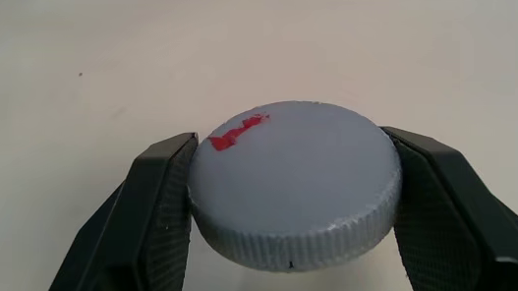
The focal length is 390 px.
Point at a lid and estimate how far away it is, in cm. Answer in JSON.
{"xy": [294, 182], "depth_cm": 7.7}
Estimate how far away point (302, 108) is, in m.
0.096
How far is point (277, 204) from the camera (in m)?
0.073
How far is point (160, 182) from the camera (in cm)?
7.0
